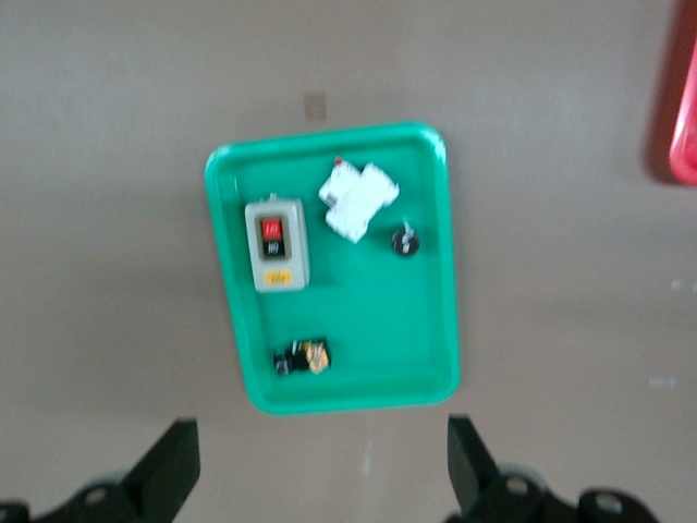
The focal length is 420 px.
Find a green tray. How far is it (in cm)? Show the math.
Location: (383, 309)
Edge pixels: (321, 133), (352, 407)
Size in pixels = √((352 − 321)² + (407 − 133)²) = 276 px
True size ≈ 32.7 cm
Distance = focal length × true size / size in pixels = 420 × 32.7 / 276 = 49.8 cm
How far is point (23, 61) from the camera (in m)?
0.46
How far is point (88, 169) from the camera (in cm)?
48.3
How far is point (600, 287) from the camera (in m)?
0.49
